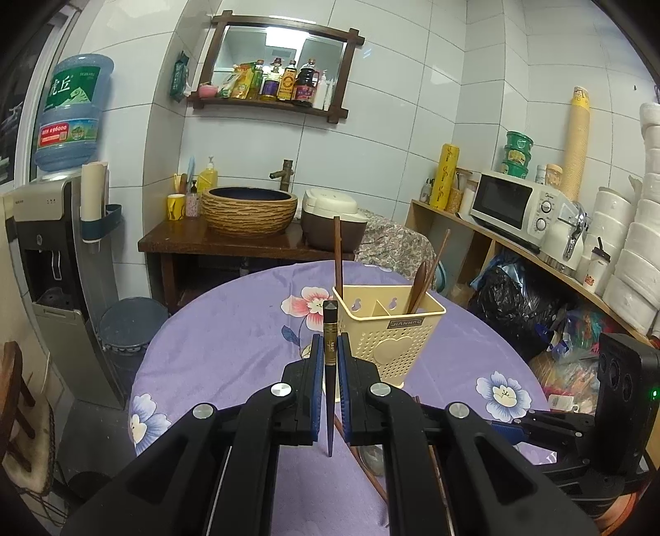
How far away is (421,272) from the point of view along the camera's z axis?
345 millimetres

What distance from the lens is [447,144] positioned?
1.090 meters

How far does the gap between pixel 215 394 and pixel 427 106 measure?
159.0cm

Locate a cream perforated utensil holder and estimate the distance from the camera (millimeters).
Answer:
[390,329], 284 millimeters

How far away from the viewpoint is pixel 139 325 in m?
0.668

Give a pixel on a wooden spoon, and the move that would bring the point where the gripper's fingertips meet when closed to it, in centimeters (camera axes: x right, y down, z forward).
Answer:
[417,287], offset (12.4, -2.0, 21.8)

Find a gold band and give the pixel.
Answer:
(331, 329)

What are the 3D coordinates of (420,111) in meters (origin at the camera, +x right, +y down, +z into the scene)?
(0.504, -0.939, 1.146)

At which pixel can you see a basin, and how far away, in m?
[250,210], 0.780 m

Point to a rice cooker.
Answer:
[328,217]

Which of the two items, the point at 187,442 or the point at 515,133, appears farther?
the point at 515,133

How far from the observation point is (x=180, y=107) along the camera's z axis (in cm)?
77.5

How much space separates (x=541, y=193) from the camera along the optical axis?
67.9 centimetres

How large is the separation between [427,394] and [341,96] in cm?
125.1

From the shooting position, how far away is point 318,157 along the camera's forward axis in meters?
1.160

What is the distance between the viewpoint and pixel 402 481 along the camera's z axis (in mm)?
42

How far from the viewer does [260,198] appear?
1.085m

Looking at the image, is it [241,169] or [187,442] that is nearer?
[187,442]

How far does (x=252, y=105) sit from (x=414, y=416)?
4.099 feet

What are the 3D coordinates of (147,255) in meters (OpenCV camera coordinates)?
(-0.684, -0.082, 0.765)

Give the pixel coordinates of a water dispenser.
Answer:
[54,231]

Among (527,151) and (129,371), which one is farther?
(527,151)

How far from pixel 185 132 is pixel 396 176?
113.7cm
